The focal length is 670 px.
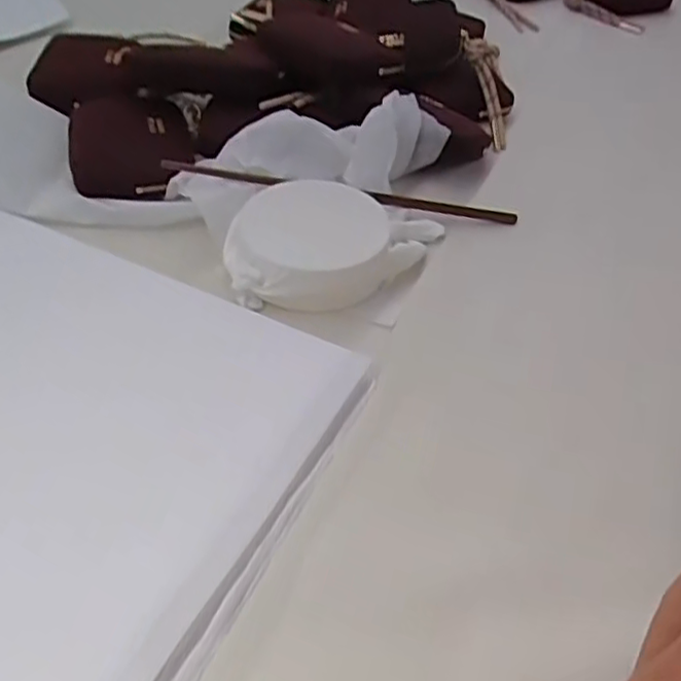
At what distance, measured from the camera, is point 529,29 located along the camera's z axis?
33.41 inches

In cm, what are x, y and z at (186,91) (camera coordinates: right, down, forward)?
(-12.4, -20.1, 54.3)

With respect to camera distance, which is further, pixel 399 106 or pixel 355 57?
pixel 355 57

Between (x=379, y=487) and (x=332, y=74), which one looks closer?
(x=379, y=487)

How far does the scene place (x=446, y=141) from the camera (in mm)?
502

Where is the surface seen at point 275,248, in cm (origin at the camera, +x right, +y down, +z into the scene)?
(-3.9, -5.5, 40.3)

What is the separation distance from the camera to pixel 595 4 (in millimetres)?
857

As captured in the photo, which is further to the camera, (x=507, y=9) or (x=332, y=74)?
(x=507, y=9)

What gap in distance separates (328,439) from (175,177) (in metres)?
0.23

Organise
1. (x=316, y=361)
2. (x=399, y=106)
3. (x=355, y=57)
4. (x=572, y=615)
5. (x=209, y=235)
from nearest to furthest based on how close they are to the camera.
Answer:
1. (x=572, y=615)
2. (x=316, y=361)
3. (x=209, y=235)
4. (x=399, y=106)
5. (x=355, y=57)

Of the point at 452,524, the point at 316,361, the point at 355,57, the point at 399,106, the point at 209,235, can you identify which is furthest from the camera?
the point at 355,57

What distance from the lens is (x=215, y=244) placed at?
42.8 centimetres

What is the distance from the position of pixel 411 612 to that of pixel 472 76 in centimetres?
48.1

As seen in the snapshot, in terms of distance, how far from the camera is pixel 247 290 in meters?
0.41

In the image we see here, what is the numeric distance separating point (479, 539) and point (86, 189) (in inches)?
13.67

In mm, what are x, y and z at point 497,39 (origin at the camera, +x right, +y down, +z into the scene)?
(206, -395, 885)

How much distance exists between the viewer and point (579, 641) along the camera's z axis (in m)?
0.28

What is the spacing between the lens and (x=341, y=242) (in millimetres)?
412

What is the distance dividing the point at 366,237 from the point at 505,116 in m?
0.26

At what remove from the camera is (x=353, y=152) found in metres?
0.48

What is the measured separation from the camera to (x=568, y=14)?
34.72 inches

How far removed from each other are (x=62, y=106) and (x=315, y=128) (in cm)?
22.3

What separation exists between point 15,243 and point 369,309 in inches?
9.36
